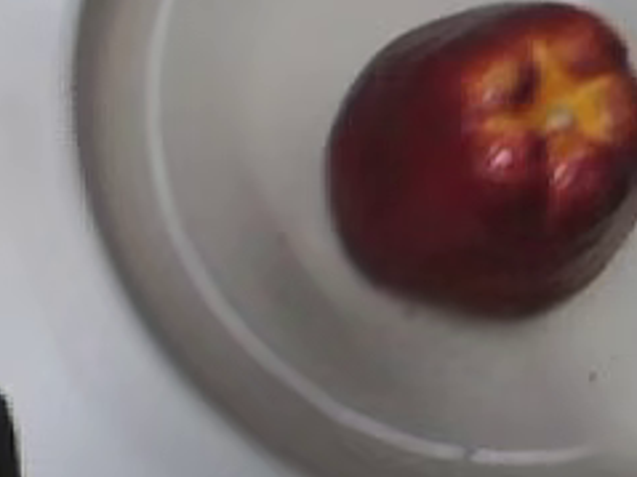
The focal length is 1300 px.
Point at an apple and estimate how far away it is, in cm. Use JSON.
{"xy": [497, 134], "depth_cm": 26.8}
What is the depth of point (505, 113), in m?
0.268
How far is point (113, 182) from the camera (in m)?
0.298
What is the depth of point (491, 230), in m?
0.275
